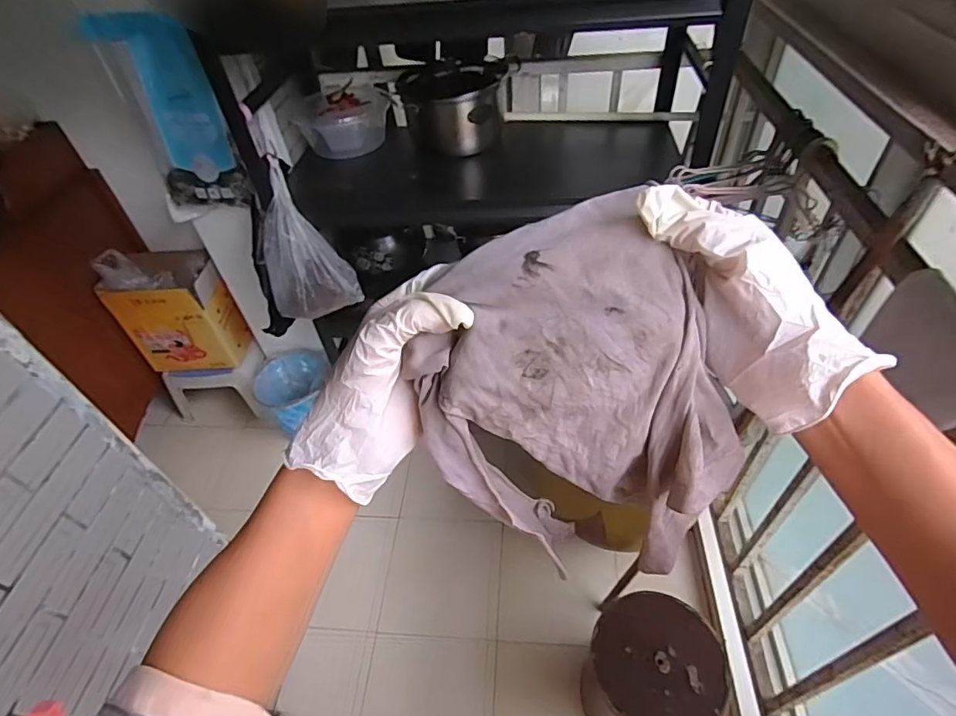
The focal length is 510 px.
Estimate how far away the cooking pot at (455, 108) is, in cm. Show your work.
Endpoints: (395, 83), (506, 83)
True size ~ 26.1 cm
Size in pixels = 506 - 395 = 111 px
Depth = focal length * true size / size in pixels = 510 * 26.1 / 111 = 119.9 cm
